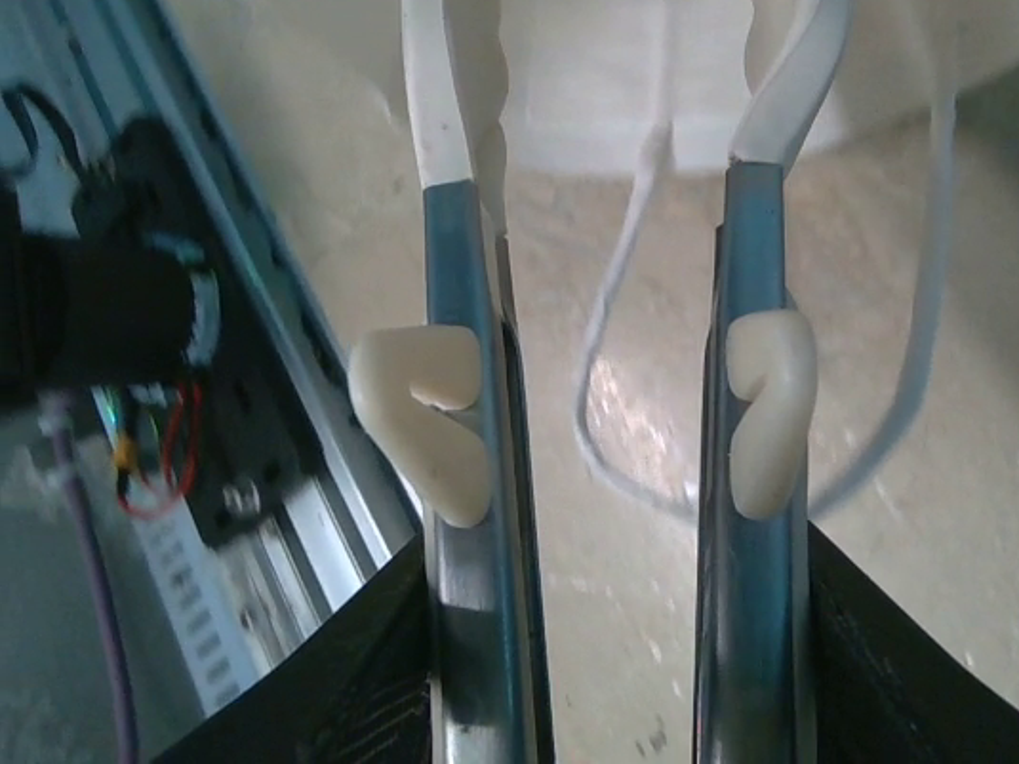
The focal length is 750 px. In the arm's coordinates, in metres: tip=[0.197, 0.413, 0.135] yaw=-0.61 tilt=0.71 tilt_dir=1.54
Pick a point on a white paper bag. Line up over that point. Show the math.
White paper bag: pixel (589, 61)
Spot straight below the gripper: (617, 556)
Offset right in the image ≈ -0.063 m
Offset up in the image ≈ 0.121 m
Image right, in the arm's axes = (cos(yaw), sin(yaw)) = (cos(-0.61), sin(-0.61)) = (0.820, -0.573)
Image up, in the arm's axes = (-sin(yaw), cos(yaw)) = (0.573, 0.820)
Move = offset right × image right + offset up × image up = -0.063 × (0.820, -0.573) + 0.121 × (0.573, 0.820) = (0.018, 0.135) m
Goal = tip + move = (0.197, 0.413) + (0.018, 0.135) = (0.215, 0.548) m
Length of the move = √(0.018² + 0.135²) = 0.136 m
Lined up already (within 0.02 m)? 0.136 ≥ 0.02, so no
